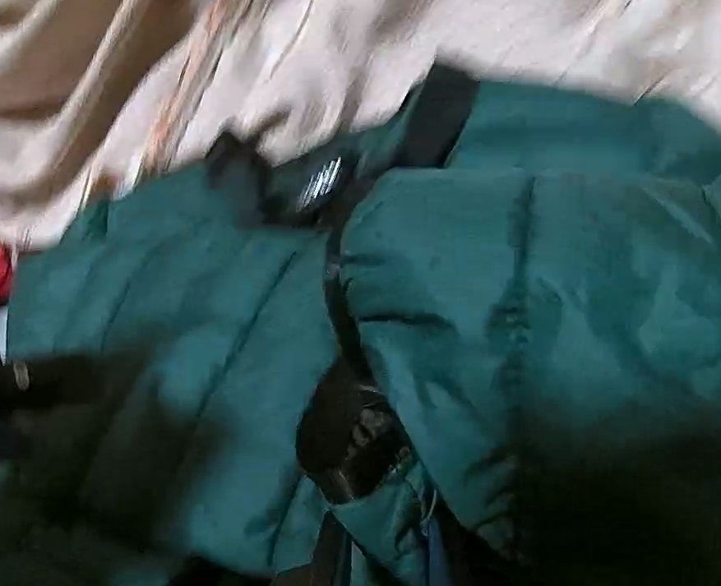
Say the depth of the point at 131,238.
about 276 millimetres
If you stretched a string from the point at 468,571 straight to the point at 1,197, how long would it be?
about 545 millimetres
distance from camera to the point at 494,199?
about 140 millimetres
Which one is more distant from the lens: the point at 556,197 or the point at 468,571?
the point at 556,197
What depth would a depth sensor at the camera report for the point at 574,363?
about 111 millimetres
